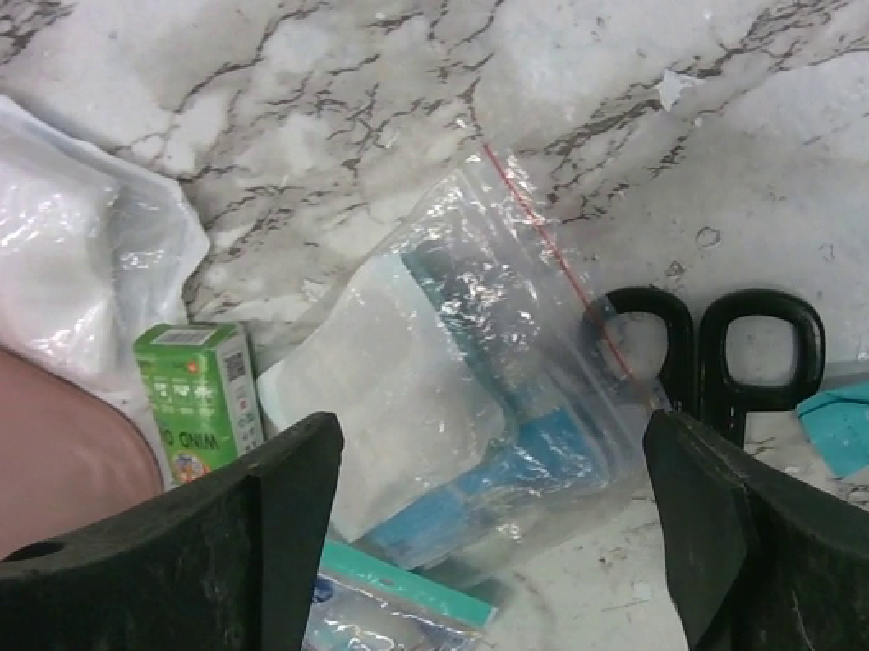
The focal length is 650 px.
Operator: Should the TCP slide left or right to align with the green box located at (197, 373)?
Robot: left
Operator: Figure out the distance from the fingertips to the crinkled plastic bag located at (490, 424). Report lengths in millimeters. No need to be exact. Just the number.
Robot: 24
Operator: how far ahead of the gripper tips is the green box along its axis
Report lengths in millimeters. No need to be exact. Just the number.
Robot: 43
